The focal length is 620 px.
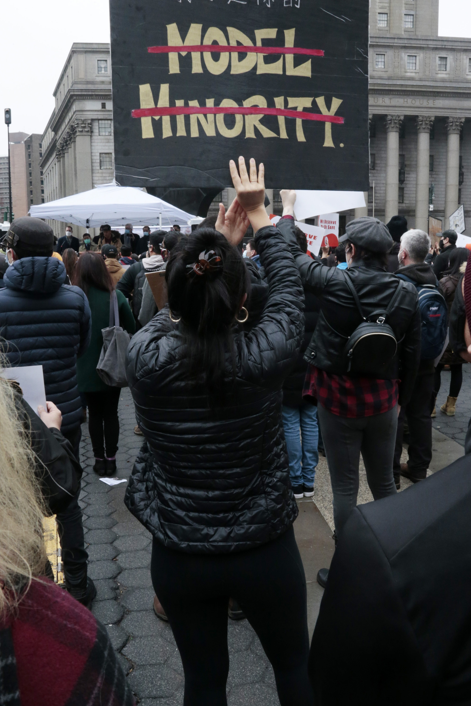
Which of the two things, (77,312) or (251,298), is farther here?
(77,312)

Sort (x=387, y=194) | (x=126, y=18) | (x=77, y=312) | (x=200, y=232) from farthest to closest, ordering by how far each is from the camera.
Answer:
1. (x=387, y=194)
2. (x=77, y=312)
3. (x=126, y=18)
4. (x=200, y=232)

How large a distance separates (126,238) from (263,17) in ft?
51.3

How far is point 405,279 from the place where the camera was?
4.99 metres

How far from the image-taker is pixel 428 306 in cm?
500

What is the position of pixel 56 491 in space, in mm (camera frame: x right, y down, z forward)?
(-568, 440, 1963)

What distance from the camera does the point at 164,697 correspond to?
2.69m

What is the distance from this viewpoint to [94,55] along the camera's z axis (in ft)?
198

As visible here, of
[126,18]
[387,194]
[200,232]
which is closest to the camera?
[200,232]

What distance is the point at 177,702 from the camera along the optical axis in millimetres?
2663

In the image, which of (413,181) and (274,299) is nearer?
(274,299)

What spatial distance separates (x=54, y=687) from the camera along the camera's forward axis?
796mm

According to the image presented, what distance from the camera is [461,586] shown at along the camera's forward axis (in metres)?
0.85

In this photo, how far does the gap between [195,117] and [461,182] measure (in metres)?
68.8

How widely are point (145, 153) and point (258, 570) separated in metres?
1.63

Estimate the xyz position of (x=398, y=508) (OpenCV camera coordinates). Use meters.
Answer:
(0.24, 0.23, 0.91)

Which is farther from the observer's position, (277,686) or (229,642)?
(229,642)

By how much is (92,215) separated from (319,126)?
856 cm

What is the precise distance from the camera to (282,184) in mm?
2587

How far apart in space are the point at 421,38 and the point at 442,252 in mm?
62788

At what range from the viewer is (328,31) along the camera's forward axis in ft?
8.78

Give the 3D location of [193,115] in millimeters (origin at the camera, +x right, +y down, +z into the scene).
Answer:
(-169, -950, 2503)

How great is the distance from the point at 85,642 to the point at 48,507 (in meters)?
1.12
